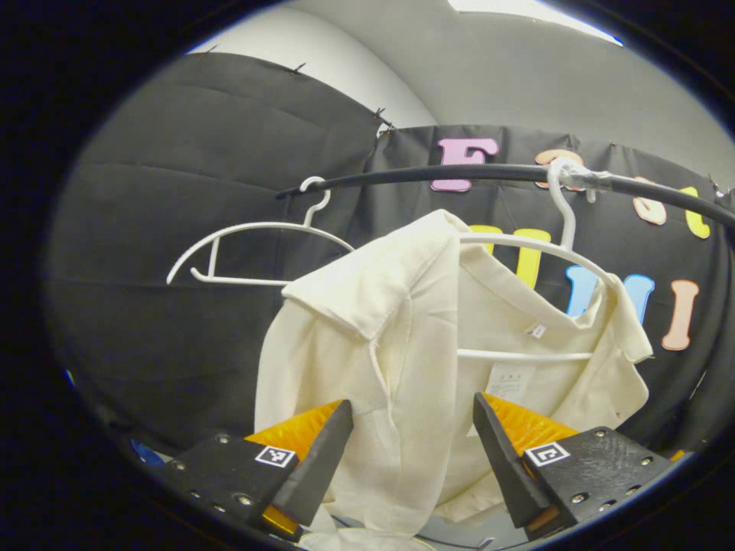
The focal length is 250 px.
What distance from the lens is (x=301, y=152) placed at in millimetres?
890

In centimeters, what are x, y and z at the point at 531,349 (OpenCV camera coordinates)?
(14.9, 7.9, 17.9)

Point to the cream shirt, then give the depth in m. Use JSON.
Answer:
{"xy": [410, 360], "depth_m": 0.134}

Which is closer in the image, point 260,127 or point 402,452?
point 402,452

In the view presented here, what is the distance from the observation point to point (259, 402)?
0.145 m

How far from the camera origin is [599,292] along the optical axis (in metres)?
0.164

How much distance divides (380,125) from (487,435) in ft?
5.139

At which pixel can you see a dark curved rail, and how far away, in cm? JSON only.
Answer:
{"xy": [410, 174], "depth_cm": 27.5}

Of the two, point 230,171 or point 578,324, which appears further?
point 230,171

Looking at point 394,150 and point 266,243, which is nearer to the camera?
point 266,243

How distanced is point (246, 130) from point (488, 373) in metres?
1.052

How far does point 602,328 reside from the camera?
0.525 ft

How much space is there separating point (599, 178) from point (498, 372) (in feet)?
0.767

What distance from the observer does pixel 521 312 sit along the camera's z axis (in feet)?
0.546

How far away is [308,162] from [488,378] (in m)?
1.056

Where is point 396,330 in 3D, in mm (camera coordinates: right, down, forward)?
(15, 34, 128)

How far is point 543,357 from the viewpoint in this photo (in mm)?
178

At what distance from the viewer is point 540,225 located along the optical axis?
0.720m

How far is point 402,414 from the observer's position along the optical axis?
13.4 centimetres

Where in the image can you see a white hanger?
(540, 246)
